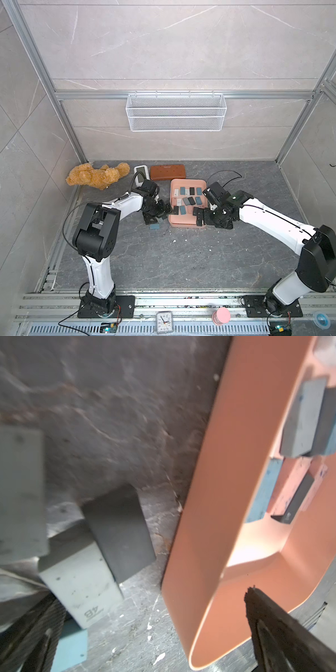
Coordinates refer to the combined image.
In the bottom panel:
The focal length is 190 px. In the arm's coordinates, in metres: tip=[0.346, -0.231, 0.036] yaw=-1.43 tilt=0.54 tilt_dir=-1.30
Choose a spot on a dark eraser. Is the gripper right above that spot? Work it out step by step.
Dark eraser: pixel (120, 530)
Going straight down, the gripper lands at: (135, 571)
Gap right in the image ≈ -0.011 m
Gap up in the image ≈ 0.037 m
Image right, in the arm's axes = (cos(yaw), sin(yaw)) = (cos(-1.43), sin(-1.43)) = (0.140, -0.990)
Image up, in the arm's axes = (-sin(yaw), cos(yaw)) = (0.990, 0.140)
Move = gap right × image right + gap up × image up = -0.011 × (0.140, -0.990) + 0.037 × (0.990, 0.140) = (0.035, 0.016) m
Goal = tip + move = (0.346, -0.231) + (0.035, 0.016) = (0.381, -0.215) m
Length of the move = √(0.035² + 0.016²) = 0.038 m
Lined up (within 0.02 m)? 0.038 ≥ 0.02, so no
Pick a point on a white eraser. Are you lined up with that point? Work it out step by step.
White eraser: pixel (87, 585)
Going straight down, the gripper lands at: (135, 571)
Gap right in the image ≈ -0.029 m
Gap up in the image ≈ 0.015 m (measured parallel to the ground, though from here the point appears below the landing spot)
Image right, in the arm's axes = (cos(yaw), sin(yaw)) = (cos(-1.43), sin(-1.43)) = (0.140, -0.990)
Image up, in the arm's axes = (-sin(yaw), cos(yaw)) = (0.990, 0.140)
Move = gap right × image right + gap up × image up = -0.029 × (0.140, -0.990) + 0.015 × (0.990, 0.140) = (0.011, 0.031) m
Goal = tip + move = (0.346, -0.231) + (0.011, 0.031) = (0.357, -0.200) m
Length of the move = √(0.011² + 0.031²) = 0.033 m
Lined up (within 0.02 m)? 0.033 ≥ 0.02, so no
